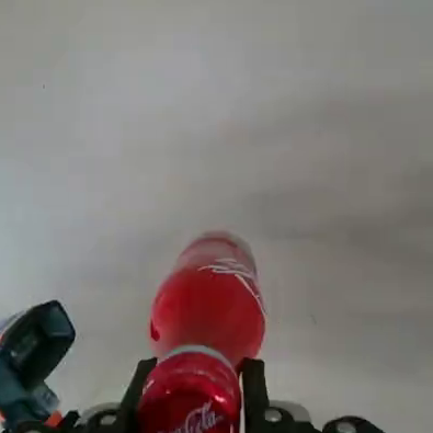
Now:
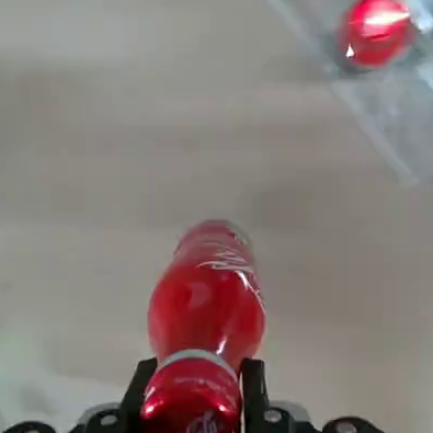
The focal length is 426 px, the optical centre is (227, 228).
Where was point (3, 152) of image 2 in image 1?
[200, 176]
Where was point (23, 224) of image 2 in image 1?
hidden
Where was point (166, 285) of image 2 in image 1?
moved
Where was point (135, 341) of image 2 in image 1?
[396, 407]
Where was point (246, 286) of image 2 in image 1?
moved
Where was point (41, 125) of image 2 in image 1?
[253, 132]
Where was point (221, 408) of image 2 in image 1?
moved
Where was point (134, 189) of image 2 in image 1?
[402, 201]
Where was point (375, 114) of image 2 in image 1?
out of view
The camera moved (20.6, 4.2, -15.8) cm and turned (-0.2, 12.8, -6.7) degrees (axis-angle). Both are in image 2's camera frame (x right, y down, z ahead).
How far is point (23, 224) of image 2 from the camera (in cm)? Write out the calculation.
Match in image 1: hidden, so can't triangulate
Depth ≈ 67.4 cm
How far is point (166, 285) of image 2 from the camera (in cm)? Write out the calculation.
Match in image 1: it moved, so can't triangulate
Depth ≈ 18.0 cm
